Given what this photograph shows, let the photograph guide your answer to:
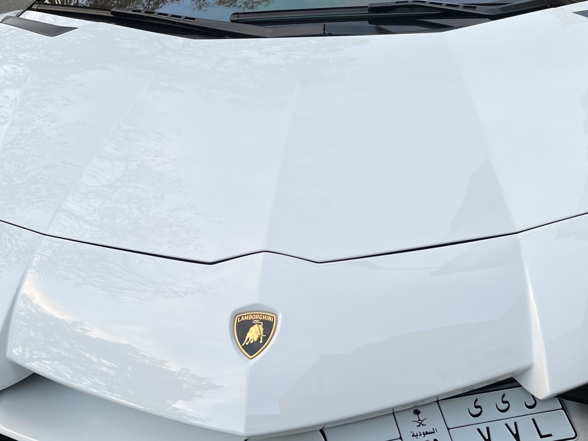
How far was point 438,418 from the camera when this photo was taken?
54.6 inches

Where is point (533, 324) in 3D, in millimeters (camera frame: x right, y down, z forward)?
(395, 171, 1324)

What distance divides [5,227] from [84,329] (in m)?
0.33

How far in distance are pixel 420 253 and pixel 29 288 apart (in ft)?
2.30

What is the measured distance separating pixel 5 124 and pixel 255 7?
2.34 feet

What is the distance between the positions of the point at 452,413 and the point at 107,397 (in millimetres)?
582

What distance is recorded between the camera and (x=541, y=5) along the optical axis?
2010 mm

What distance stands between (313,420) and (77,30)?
1342mm

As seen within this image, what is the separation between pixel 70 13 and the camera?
2.30 meters

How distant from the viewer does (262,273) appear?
55.0 inches

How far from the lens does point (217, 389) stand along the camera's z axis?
1324mm

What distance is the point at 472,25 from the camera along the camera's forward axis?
1.96 m

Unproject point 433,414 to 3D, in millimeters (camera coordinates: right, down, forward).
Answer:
(239, 332, 1391)

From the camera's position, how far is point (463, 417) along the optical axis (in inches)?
54.5

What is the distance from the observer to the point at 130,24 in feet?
7.16

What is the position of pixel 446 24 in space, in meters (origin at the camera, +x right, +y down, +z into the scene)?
(0.38, -0.49, 1.98)

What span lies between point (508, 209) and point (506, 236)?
6 cm

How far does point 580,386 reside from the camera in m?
1.31
